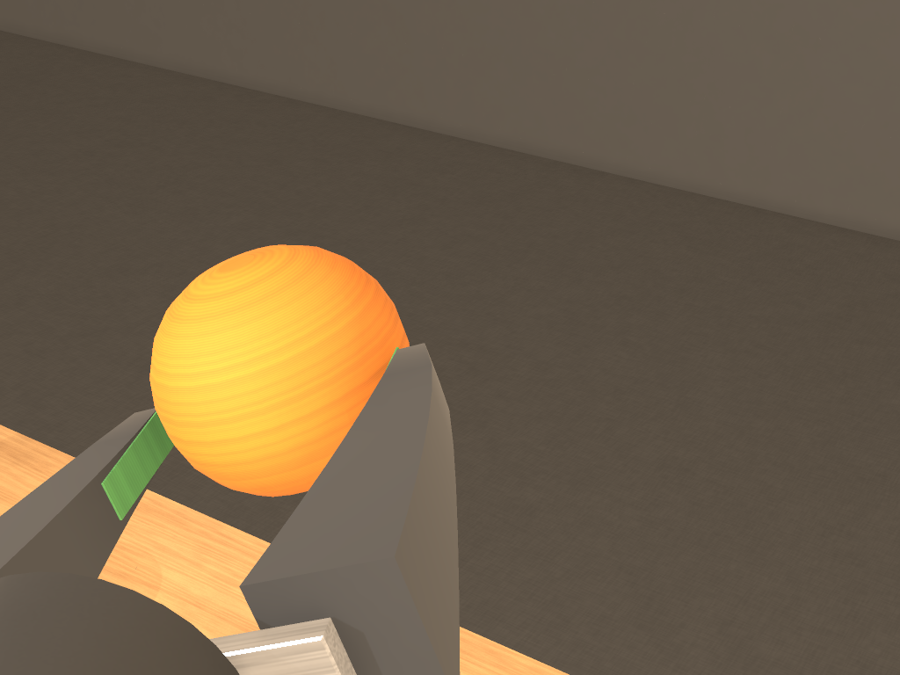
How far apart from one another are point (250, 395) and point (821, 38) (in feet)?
11.199

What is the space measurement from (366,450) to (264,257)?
82mm

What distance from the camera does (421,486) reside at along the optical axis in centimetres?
25.6

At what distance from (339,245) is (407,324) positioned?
0.509 metres

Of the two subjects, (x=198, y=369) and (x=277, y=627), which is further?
(x=198, y=369)

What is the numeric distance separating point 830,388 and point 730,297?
18.70 inches

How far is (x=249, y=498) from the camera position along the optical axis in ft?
7.678

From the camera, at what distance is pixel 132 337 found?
290.9cm

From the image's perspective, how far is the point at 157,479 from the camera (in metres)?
2.391

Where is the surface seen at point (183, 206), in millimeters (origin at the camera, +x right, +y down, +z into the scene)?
(-750, -367, 3653)

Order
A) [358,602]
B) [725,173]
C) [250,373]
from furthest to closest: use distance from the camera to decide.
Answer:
[725,173], [250,373], [358,602]

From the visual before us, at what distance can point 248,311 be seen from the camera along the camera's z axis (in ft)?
1.058

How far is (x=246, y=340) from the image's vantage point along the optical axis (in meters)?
0.319

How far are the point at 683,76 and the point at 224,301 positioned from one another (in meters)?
3.566

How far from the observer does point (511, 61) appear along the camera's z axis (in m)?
4.056

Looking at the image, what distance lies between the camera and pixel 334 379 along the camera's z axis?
32.2 centimetres

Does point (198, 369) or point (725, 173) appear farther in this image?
point (725, 173)

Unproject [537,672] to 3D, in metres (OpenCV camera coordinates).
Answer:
(0.036, 0.140, 0.542)

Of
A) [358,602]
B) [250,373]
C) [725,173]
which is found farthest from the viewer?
[725,173]

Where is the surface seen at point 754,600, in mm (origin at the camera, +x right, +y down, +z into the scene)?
(494, 427, 2106)

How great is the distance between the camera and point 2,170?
3898 millimetres

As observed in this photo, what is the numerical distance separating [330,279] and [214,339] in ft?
0.110
